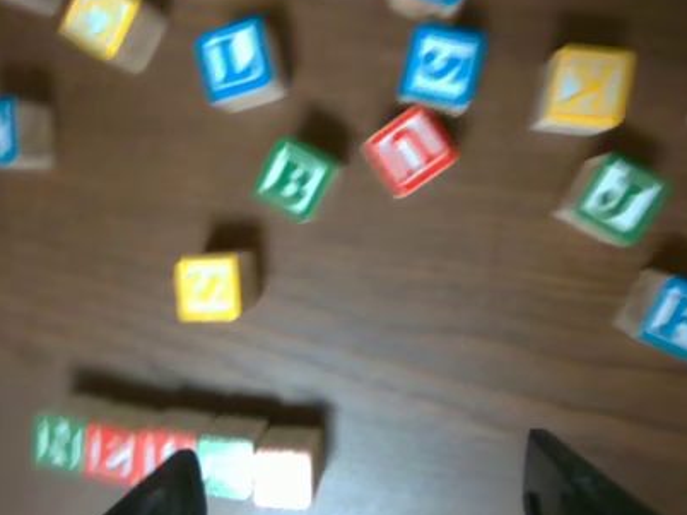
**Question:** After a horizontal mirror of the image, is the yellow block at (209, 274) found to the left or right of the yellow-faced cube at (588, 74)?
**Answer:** Right.

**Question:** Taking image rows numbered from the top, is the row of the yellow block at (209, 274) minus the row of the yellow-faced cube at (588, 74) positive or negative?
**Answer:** Positive.

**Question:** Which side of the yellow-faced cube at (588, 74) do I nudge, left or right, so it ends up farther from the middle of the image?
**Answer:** Left.

